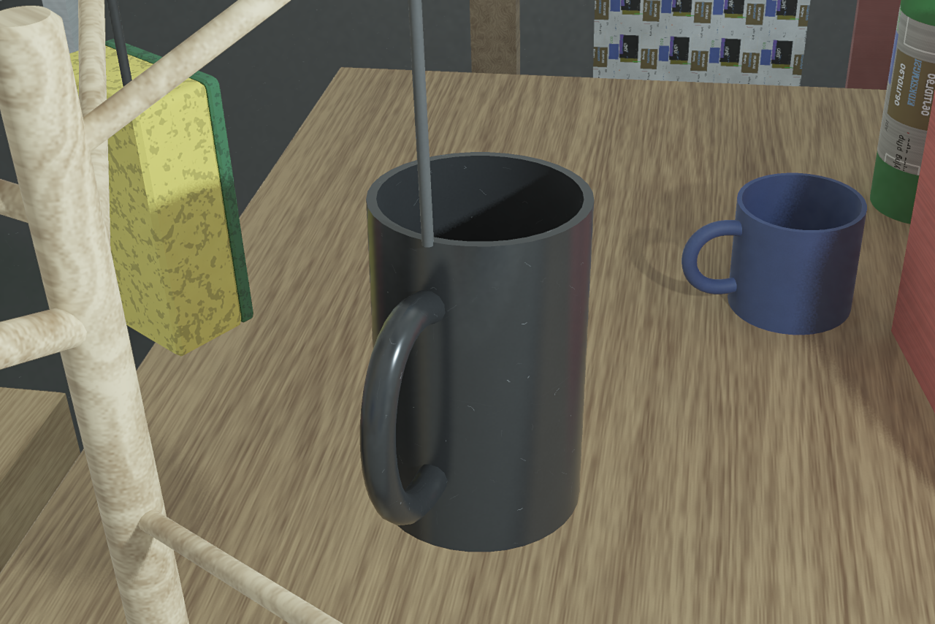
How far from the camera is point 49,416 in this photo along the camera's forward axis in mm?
1749

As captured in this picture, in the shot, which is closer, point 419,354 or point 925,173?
point 419,354

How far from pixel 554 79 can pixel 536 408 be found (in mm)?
842

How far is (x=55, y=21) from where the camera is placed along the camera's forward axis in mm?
273

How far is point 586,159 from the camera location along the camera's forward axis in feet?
3.43

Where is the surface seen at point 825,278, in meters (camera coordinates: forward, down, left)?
(0.802, -0.021, -0.225)

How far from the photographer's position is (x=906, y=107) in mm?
902

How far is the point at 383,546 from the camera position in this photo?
671 millimetres

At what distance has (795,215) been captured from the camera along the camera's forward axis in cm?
86.4

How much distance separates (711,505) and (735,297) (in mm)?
195

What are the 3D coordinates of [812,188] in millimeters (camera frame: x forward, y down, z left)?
(849, -82, -229)

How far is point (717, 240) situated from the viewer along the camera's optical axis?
0.93 meters

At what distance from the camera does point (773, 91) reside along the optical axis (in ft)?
3.77

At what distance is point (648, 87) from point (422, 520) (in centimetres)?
82.6

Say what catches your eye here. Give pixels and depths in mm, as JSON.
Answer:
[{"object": "sponge", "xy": [174, 212], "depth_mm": 504}]

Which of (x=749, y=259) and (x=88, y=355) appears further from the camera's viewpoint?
(x=749, y=259)

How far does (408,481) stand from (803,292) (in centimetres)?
47.1

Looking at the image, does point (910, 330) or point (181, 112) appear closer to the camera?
point (181, 112)
